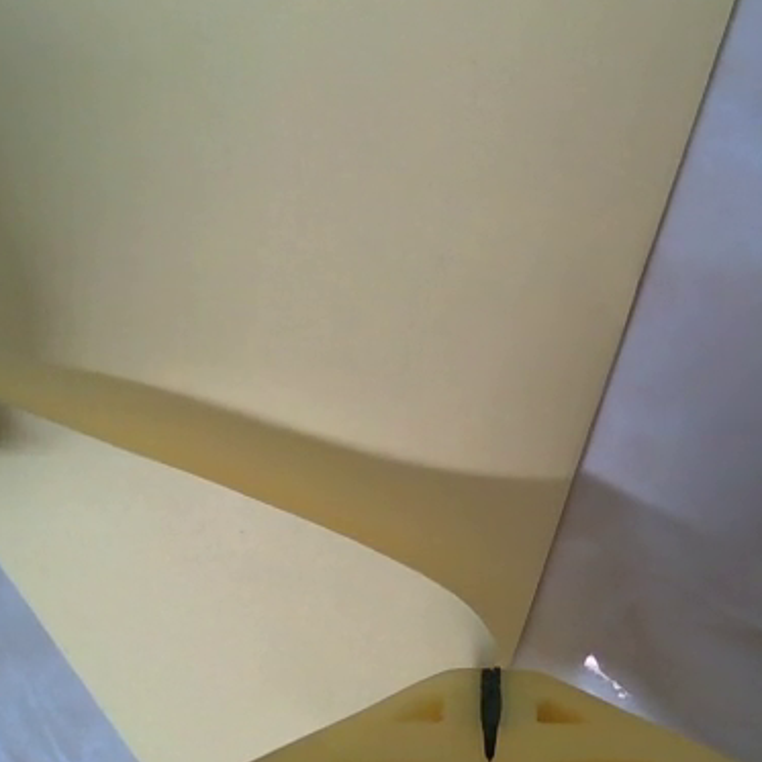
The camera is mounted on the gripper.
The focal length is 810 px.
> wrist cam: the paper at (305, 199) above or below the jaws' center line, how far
Up by 4.9 cm.
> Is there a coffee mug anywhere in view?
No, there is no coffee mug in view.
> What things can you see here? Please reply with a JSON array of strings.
["pale yellow paper", "greyish surface", "yellow gripper with a dark strip in the middle"]
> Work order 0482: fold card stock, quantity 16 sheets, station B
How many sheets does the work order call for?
16 sheets
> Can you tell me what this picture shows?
A close-up view of pale yellow sheets that look like paper, one curling over, on a greyish surface, with a yellow gripper at the bottom edge.
